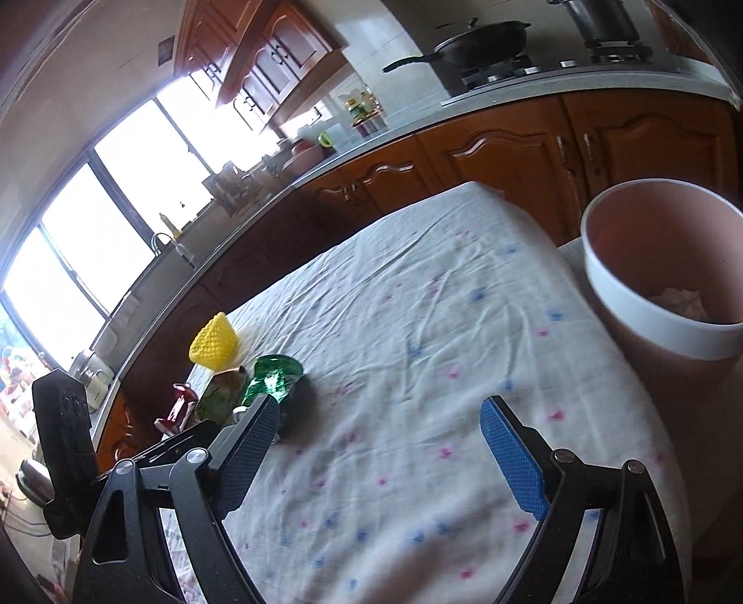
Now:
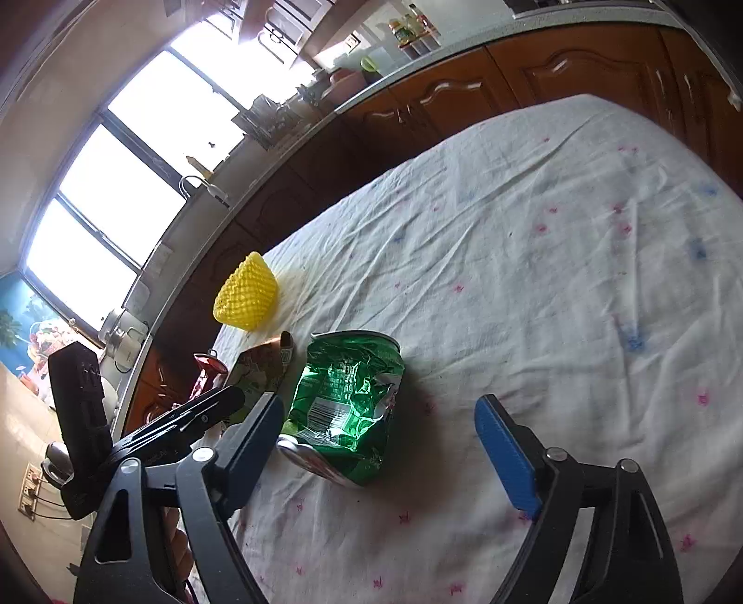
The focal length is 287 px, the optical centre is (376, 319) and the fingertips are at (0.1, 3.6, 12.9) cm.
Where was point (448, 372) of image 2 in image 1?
[325, 377]
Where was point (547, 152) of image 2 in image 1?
[412, 242]
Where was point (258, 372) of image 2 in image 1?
[225, 388]
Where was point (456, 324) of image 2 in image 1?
[333, 354]
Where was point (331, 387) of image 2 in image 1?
[265, 388]
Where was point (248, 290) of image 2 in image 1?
[216, 340]
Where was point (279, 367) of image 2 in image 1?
[238, 386]
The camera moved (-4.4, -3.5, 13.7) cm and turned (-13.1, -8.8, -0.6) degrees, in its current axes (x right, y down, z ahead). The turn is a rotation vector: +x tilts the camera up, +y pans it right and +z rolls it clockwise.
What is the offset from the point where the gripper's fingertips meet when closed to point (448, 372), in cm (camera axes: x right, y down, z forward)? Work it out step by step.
Match in image 1: (325, 377)
Lens distortion: small
With the camera's turn undone = (325, 377) rotated by (13.1, 8.8, 0.6) degrees = (370, 310)
Disparity in x = 370 - 448 = -78 px
Pixels from centre = 370 - 376 = -6 px
Depth = (focal length * move right - pixels from centre * move ahead) / disparity = (287 * (-4.4) - (-6) * 13.7) / (-78) = (-1262.8 - (-82.2)) / (-78) = -1180.6 / (-78) = 15.1 cm
Right of the camera ~ 3.9 cm
Down from the camera ~ 2.9 cm
From the fingertips = (right, down, depth) - fingertips = (3.9, 2.9, 15.1) - (0.1, 3.6, 12.9) = (3.8, -0.7, 2.2) cm
Between the fingers? no
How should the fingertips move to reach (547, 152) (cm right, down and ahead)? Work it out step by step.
Match in image 1: (412, 242)
Lens distortion: too large to triangulate
Depth ~ 17.9 cm
Right of the camera ~ 14.4 cm
Down from the camera ~ -14.1 cm
From the fingertips = (right, down, depth) - fingertips = (14.4, -14.1, 17.9) - (0.1, 3.6, 12.9) = (14.3, -17.7, 5.0) cm
Between the fingers? no
